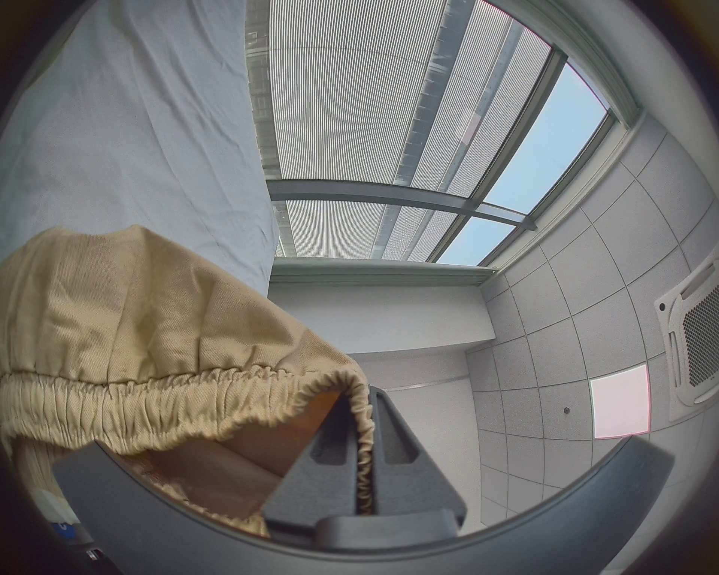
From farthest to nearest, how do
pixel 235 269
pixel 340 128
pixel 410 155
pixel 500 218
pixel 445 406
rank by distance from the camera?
pixel 445 406 → pixel 500 218 → pixel 410 155 → pixel 340 128 → pixel 235 269

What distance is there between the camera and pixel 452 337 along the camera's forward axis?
2213 mm

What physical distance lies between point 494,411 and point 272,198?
366.8cm

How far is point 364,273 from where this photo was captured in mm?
2015

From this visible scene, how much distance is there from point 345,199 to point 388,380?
235.3 centimetres

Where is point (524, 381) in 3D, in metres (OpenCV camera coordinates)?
(2.027, 1.156, 1.793)

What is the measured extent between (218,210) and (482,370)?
341.5cm

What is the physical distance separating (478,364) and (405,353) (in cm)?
138.0

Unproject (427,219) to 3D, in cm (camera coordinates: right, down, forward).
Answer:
(61.3, -61.3, 163.4)

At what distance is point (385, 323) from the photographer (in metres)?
2.137

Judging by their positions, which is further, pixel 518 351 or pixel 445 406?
pixel 445 406

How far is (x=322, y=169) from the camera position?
1227 mm

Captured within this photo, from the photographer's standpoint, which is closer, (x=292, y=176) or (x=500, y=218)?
(x=292, y=176)

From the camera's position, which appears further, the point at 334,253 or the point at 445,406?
the point at 445,406

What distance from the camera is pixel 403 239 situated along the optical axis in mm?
1844

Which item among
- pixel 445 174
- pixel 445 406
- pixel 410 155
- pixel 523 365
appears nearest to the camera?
pixel 410 155

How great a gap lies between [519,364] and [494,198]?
6.473ft

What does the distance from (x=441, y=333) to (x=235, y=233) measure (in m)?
2.257

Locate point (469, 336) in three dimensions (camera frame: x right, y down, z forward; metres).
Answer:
(1.407, 0.633, 2.255)

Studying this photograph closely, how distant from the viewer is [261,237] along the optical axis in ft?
3.520

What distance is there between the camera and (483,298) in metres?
2.552

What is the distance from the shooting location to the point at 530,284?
5.898ft

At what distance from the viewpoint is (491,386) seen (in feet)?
7.572
